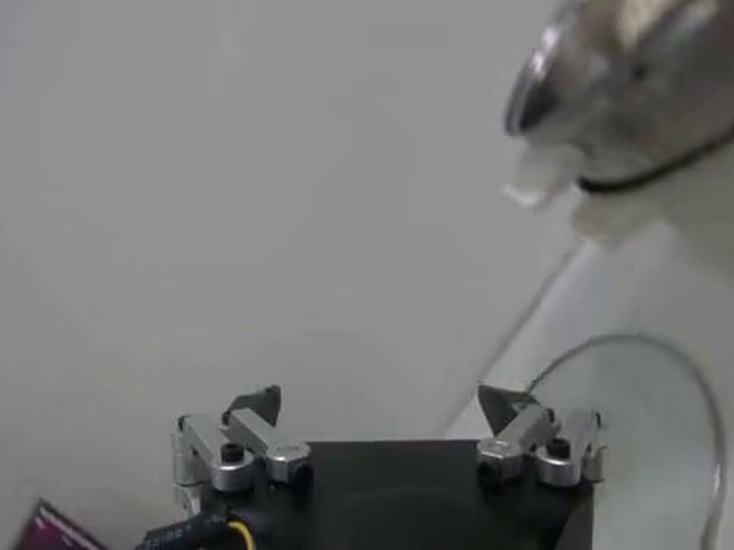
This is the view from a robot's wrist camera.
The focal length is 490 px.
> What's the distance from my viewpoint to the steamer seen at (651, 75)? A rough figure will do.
Somewhere near 9 in.
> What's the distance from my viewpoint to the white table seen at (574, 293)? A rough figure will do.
Somewhere near 24 in.
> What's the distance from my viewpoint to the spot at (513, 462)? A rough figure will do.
Somewhere near 6 in.
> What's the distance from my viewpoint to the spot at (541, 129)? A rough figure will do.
Somewhere near 12 in.
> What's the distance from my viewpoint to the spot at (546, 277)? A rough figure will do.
Somewhere near 27 in.
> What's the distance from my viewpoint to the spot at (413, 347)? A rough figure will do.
Somewhere near 27 in.
